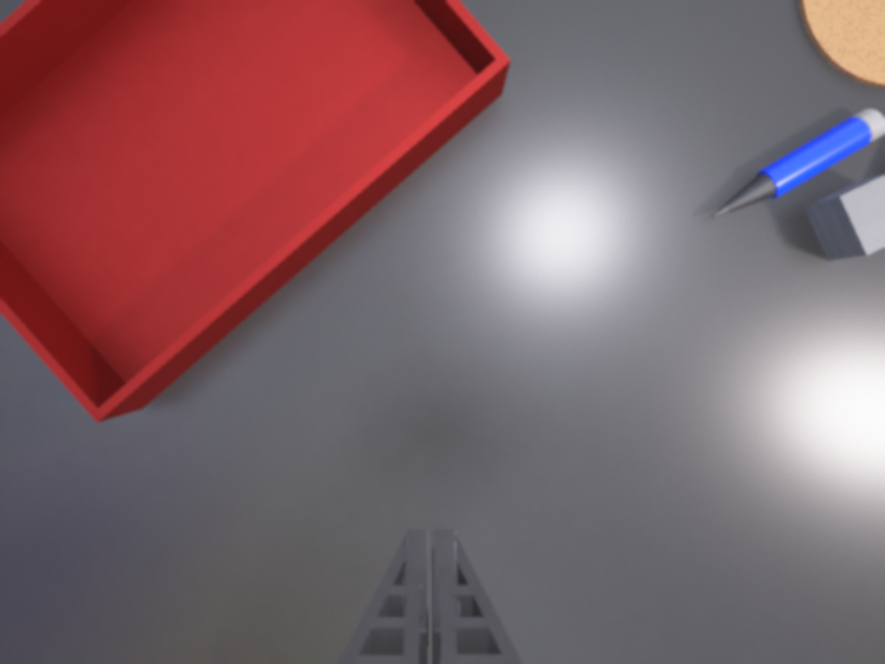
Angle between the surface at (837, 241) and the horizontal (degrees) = 90 degrees
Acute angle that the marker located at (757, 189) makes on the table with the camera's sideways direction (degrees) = 30 degrees
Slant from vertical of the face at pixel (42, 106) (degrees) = 90 degrees
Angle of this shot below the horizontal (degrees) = 89 degrees
